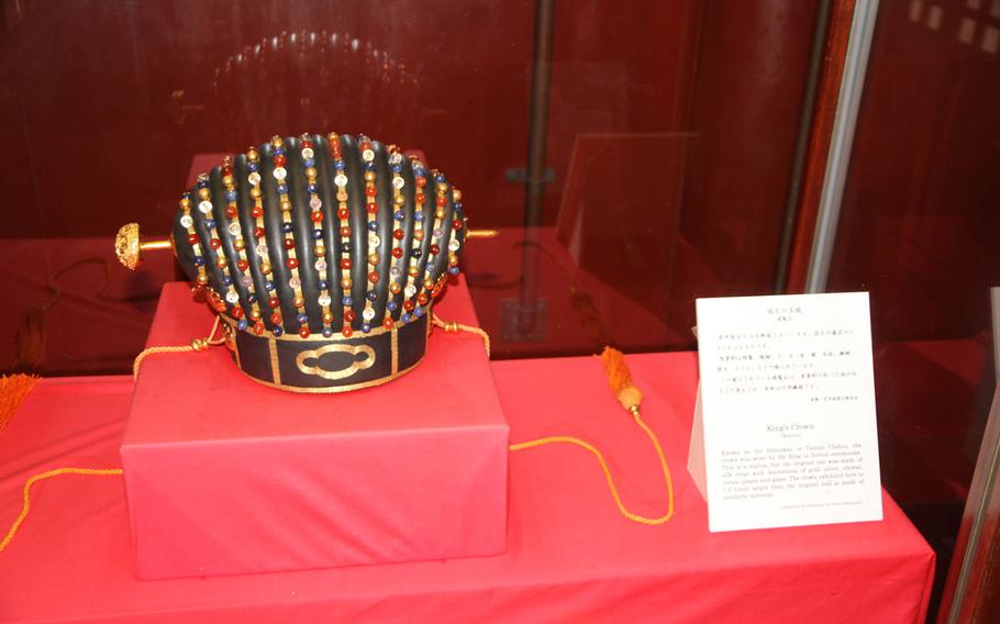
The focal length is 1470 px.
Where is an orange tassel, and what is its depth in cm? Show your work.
Pixel: (621, 379)
Endpoints: (606, 346), (636, 413)
Size in pixels = √((636 − 606)² + (413 − 346)²) = 73 px
Real size ≈ 9.4 cm
Depth = focal length × real size ÷ size in pixels = 1470 × 9.4 ÷ 73 = 189.3 cm
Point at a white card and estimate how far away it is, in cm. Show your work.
Pixel: (788, 411)
Endpoints: (781, 297), (795, 525)
Size in pixels = √((795 − 781)² + (525 − 297)²) = 228 px
Real size ≈ 25.0 cm
Depth = focal length × real size ÷ size in pixels = 1470 × 25.0 ÷ 228 = 161.2 cm
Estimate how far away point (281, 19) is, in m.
1.891
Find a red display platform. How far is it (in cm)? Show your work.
Pixel: (312, 458)
Endpoints: (124, 461), (507, 458)
Size in pixels = √((507 − 124)² + (461 − 458)²) = 383 px
Real size ≈ 39.6 cm
Depth = focal length × real size ÷ size in pixels = 1470 × 39.6 ÷ 383 = 152.0 cm
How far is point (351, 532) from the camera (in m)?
1.543
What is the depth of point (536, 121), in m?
2.052
